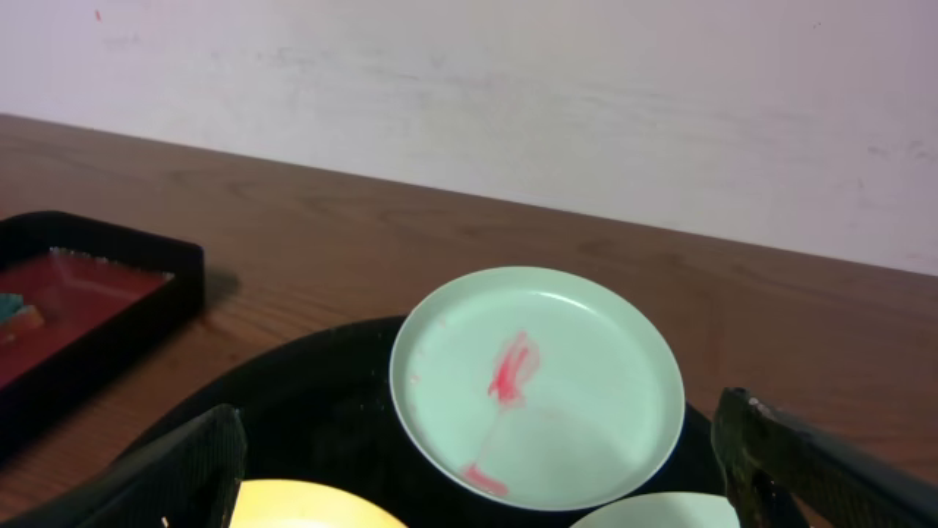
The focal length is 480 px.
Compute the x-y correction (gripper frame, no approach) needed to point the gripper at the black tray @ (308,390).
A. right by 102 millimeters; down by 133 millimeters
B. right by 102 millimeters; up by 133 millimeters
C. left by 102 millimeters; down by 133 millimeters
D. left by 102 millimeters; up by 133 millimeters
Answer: C
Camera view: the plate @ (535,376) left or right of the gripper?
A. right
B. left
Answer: A
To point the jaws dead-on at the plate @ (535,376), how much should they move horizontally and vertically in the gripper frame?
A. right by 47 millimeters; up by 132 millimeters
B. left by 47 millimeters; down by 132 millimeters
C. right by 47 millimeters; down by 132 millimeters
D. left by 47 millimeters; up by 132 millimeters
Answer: C
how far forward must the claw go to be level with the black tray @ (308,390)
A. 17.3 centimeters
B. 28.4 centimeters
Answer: A
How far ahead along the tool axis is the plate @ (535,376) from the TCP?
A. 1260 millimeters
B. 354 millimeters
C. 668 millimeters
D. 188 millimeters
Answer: D
